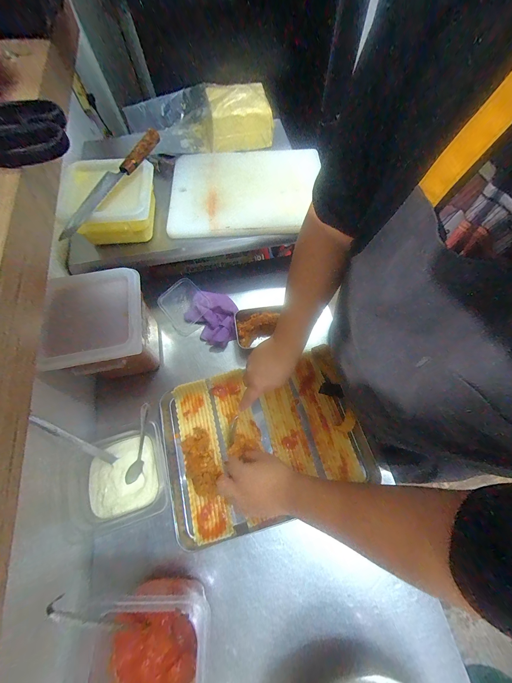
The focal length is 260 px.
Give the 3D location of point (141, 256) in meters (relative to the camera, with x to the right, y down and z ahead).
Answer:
(-0.266, -0.199, 0.597)

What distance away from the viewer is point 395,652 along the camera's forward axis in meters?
0.420

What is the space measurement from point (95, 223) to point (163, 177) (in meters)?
0.284

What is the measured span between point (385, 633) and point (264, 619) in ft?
0.669

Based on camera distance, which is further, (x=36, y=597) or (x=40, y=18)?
(x=36, y=597)

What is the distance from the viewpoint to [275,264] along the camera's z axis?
0.728 m

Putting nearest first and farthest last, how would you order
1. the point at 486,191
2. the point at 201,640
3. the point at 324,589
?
the point at 486,191 → the point at 201,640 → the point at 324,589

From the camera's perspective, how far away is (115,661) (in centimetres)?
37.8

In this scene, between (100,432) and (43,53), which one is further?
(100,432)

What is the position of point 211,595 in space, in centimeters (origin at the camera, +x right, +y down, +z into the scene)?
(-7.9, 45.2, 45.5)

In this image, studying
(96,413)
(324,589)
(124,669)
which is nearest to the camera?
(124,669)

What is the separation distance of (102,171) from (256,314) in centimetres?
46.4

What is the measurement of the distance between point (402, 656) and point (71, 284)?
847 mm

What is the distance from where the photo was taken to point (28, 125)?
18.3cm

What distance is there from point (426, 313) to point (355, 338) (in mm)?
102

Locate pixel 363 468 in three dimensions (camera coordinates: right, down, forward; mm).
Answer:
(219, 258, 520)

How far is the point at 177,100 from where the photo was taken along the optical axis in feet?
2.350

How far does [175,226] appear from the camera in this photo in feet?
1.992

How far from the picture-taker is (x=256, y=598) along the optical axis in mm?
456

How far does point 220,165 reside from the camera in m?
0.694

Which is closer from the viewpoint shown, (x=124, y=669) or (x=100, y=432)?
(x=124, y=669)

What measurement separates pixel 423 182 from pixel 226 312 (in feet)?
1.619

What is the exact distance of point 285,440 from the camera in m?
0.547
